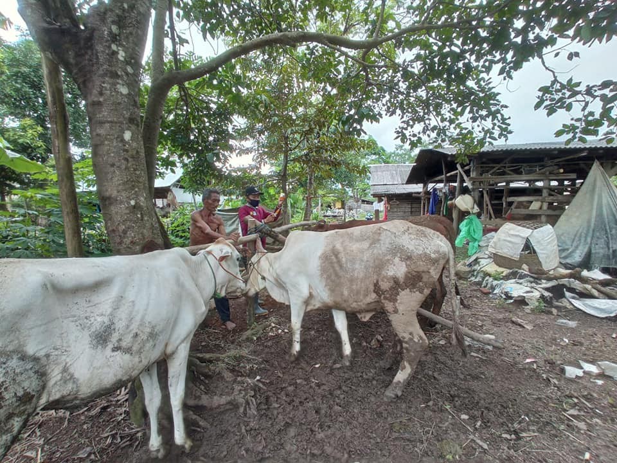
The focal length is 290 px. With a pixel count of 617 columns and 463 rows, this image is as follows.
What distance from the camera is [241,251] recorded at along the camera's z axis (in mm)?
4160

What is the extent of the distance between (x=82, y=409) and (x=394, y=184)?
18844 mm

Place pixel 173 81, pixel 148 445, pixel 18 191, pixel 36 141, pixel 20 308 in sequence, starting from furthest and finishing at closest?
pixel 36 141 → pixel 18 191 → pixel 173 81 → pixel 148 445 → pixel 20 308

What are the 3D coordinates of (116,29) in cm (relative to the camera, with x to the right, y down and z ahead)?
(-160, -168, 241)

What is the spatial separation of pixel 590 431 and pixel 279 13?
621cm

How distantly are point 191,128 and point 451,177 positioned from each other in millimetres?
11179

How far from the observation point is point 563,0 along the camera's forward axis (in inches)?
117

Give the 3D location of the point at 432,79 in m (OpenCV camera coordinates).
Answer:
(1.91, -2.35, 4.48)

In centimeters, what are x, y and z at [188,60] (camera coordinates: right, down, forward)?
(-204, -290, 493)

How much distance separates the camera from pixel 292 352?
3.36 meters

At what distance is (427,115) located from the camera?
5.29 metres

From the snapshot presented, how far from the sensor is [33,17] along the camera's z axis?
2193mm

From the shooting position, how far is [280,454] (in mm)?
2201

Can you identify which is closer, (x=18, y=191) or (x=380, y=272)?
(x=380, y=272)

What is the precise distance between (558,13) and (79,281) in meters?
4.73

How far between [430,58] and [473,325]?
4.08 m

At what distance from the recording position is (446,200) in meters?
11.4

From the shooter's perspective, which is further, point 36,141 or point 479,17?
point 36,141

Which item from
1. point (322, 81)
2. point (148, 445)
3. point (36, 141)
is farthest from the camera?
point (36, 141)

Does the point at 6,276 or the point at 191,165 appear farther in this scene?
the point at 191,165

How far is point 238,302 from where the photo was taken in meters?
5.48

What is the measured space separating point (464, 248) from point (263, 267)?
29.4ft

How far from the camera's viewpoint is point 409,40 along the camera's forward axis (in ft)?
15.0
